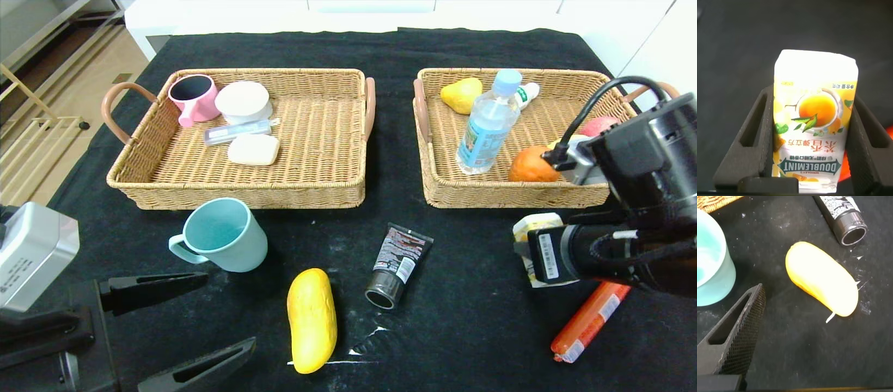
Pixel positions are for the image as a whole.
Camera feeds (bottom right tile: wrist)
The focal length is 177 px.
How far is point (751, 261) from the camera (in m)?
0.249
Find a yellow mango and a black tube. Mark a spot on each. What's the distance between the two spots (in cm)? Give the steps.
Yellow mango: at (821, 285), depth ≈ 22.3 cm
Black tube: at (842, 218), depth ≈ 26.3 cm
Difference across the image ≈ 10.8 cm
Depth difference = 26.3 - 22.3 = 4.0 cm
Total distance = √(difference across the image² + depth difference²) = √(10.8² + 4.0²) = 11.5 cm
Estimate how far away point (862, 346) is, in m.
0.263
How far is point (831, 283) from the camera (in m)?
0.227
